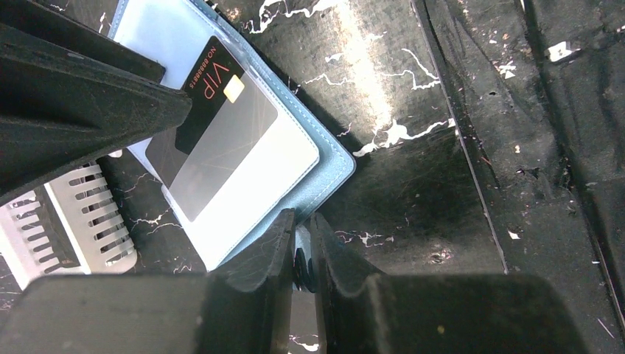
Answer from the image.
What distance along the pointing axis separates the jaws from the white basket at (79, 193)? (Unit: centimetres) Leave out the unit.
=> 4.2
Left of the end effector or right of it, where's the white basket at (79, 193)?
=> left
